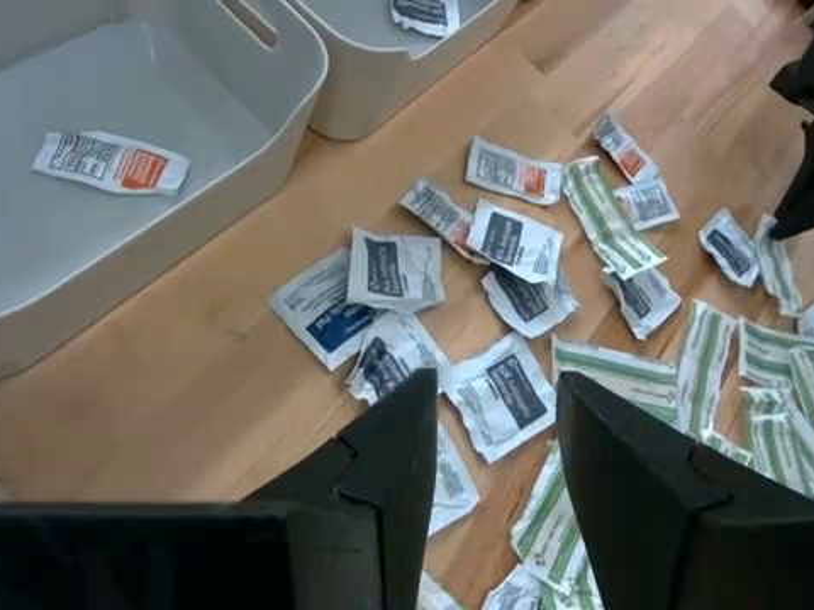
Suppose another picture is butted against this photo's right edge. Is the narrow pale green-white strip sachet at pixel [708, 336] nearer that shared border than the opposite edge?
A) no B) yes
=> B
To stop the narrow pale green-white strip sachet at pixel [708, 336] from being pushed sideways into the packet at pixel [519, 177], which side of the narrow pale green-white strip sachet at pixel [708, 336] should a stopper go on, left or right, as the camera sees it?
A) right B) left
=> B
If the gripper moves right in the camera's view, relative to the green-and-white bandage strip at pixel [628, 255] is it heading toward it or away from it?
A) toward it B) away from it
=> A
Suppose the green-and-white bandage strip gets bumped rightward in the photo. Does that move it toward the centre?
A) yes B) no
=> B
